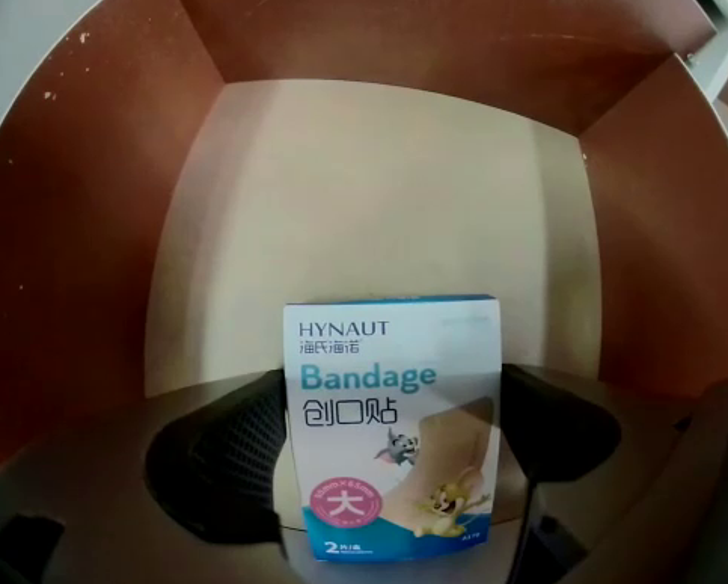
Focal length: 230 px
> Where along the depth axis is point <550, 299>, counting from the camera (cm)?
~10.1cm.
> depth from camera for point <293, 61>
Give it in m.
~0.097m.
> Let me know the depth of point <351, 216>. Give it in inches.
~4.2in.
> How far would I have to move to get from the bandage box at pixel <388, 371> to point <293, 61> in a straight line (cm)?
~18.2cm.
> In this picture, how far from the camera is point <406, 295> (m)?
~0.106m.
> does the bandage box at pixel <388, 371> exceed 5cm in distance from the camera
Yep.
